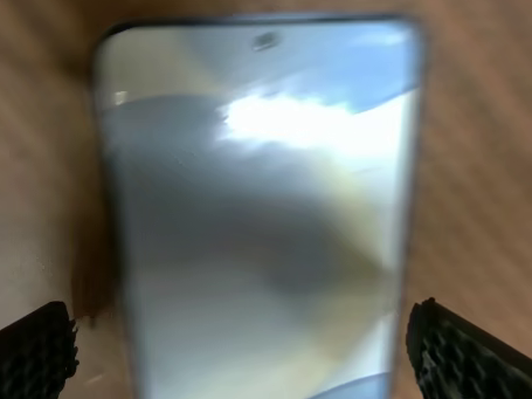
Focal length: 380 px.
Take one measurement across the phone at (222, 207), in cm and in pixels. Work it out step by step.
Actual size ≈ 8.0 cm
Edges: (118, 207), (408, 207)
Apparent size = 408 − 118 = 290 px
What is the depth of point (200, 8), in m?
0.086
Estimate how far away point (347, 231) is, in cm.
10.8
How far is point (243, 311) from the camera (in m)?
0.110
